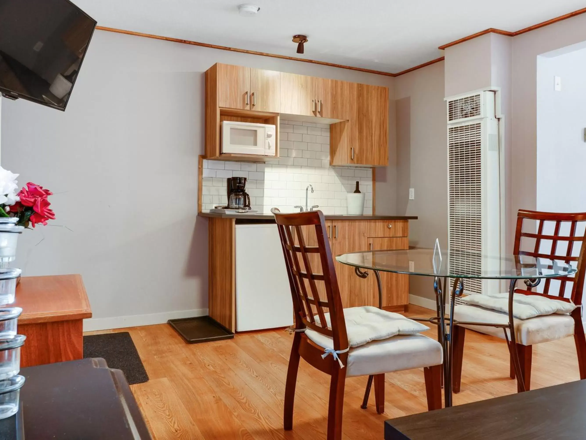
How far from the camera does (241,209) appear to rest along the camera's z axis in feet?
13.1

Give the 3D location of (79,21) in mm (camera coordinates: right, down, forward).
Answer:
(-835, -776, 1872)

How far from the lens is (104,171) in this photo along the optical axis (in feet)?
12.6

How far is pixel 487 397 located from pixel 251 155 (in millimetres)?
2514

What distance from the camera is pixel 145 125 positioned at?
3976 mm

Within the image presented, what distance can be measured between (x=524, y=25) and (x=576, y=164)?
3.80ft

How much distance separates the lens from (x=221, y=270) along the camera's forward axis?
154 inches

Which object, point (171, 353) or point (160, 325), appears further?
point (160, 325)

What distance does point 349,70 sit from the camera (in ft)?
16.1

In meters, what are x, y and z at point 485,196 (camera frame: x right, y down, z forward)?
(1.50, -0.18, 3.75)

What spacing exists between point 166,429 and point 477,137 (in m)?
3.06

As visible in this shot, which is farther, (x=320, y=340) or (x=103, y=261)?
(x=103, y=261)

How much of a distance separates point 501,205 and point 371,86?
1.67 meters

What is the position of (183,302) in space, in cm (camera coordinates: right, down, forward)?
(-95, 71, 416)

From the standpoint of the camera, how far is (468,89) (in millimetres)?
3941

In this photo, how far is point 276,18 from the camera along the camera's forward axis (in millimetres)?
3593

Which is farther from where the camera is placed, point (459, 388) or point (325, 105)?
point (325, 105)

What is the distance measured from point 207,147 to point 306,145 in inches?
40.2

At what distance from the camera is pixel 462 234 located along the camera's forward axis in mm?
3980

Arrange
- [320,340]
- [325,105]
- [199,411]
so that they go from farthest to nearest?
[325,105], [199,411], [320,340]

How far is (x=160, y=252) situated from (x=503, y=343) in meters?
2.81

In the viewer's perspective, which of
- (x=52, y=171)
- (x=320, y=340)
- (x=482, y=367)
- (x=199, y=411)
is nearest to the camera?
(x=320, y=340)

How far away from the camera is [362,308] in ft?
7.64
